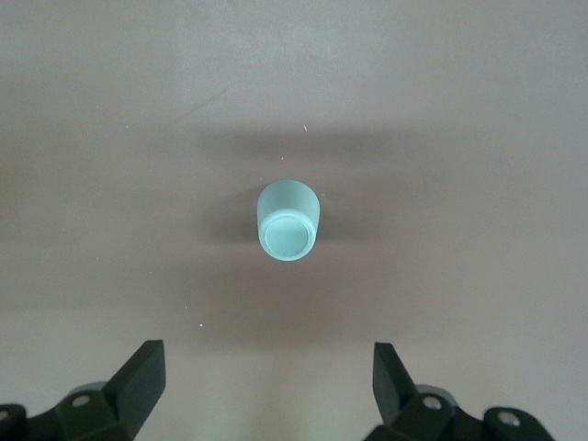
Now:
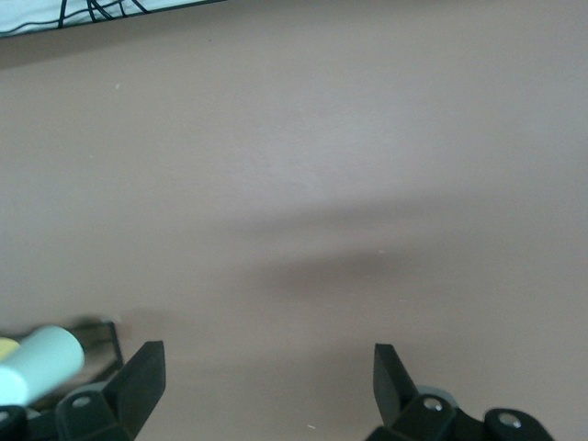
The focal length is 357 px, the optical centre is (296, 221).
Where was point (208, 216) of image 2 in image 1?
[67, 42]
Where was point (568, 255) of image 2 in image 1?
[522, 166]
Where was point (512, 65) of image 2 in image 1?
out of view
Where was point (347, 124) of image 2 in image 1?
out of view
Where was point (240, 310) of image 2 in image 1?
[115, 183]
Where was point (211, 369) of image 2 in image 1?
[80, 252]
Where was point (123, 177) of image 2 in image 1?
out of view
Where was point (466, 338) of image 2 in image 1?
[387, 247]
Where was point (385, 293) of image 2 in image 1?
[301, 183]
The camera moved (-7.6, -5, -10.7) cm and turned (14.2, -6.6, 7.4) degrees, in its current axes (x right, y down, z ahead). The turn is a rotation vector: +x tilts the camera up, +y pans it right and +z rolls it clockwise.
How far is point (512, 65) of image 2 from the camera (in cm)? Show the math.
Same point in image 1: out of view, so can't triangulate
Depth by eye ≈ 46.9 cm
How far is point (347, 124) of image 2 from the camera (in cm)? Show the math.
Same point in image 1: out of view, so can't triangulate
Depth by eye ≈ 49.4 cm
